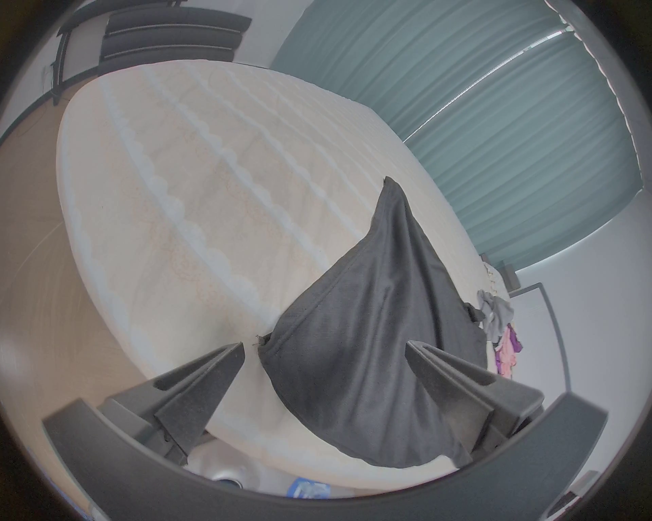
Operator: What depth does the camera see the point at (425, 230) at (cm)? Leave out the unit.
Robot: 40.5
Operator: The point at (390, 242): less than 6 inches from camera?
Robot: no
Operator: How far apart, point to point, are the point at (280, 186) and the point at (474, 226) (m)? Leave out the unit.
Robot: 1.832
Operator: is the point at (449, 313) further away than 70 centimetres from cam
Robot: no
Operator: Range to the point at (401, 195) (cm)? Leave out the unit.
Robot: 35.0
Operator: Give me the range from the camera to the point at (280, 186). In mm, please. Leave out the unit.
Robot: 180
